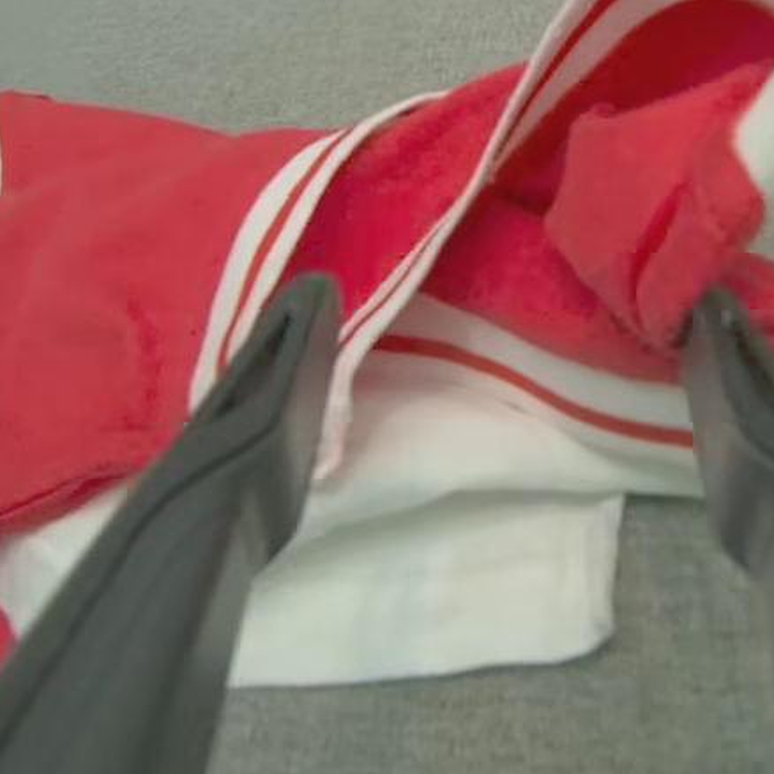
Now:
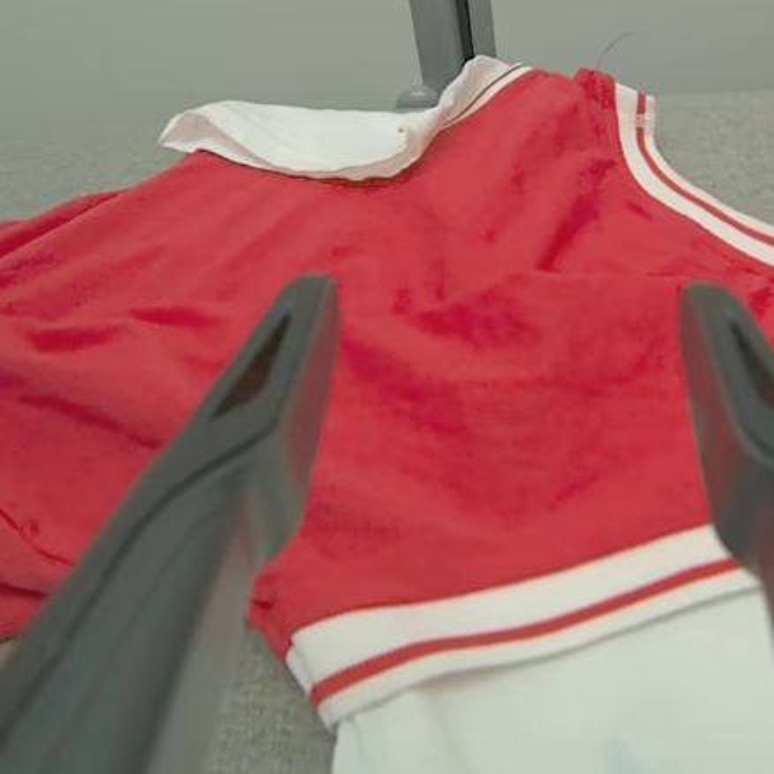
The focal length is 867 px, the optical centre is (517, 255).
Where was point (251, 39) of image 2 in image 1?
out of view
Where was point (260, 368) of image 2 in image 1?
on the gripper
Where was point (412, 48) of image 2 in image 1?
out of view
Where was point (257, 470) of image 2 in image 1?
on the gripper
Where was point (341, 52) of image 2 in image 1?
out of view
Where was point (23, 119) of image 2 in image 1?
out of view
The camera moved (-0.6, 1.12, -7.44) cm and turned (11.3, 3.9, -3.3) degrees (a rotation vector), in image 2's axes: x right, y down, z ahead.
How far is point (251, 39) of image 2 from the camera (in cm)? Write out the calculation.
Match in image 1: out of view, so can't triangulate
Depth ~ 71.2 cm
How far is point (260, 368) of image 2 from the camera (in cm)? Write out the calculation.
Match in image 1: it moves with the camera, so can't triangulate
Depth ~ 9.2 cm
